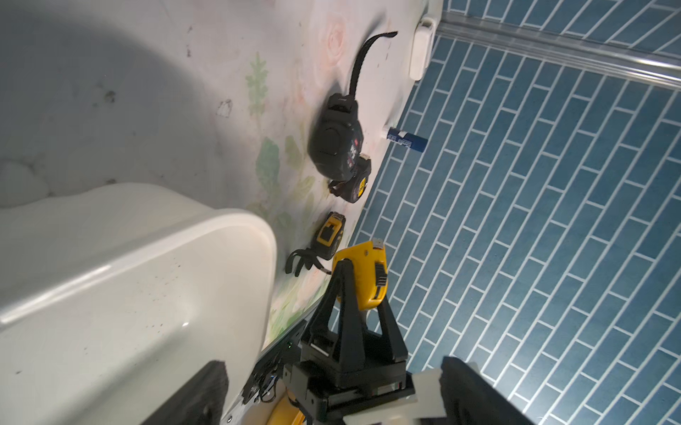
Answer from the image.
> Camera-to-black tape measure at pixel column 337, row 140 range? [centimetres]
24.4 cm or so.
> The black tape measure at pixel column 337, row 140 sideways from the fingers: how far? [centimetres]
Approximately 0.5 cm to the right.
